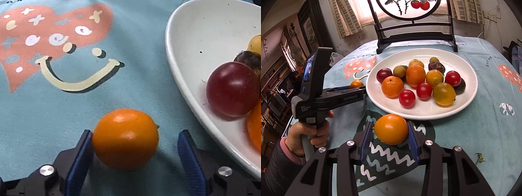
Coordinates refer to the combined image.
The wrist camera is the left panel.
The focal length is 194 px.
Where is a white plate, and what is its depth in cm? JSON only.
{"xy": [198, 26], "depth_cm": 20.1}
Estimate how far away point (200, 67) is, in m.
0.17
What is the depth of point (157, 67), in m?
0.17
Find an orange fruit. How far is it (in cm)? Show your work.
Pixel: (125, 139)
Endpoints: (92, 139), (159, 139)
Size in the image = 159 - 92 = 67 px
Physical size ~ 3.7 cm
Distance = focal length * physical size / size in the image = 194 * 3.7 / 67 = 10.7 cm
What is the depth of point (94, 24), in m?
0.21
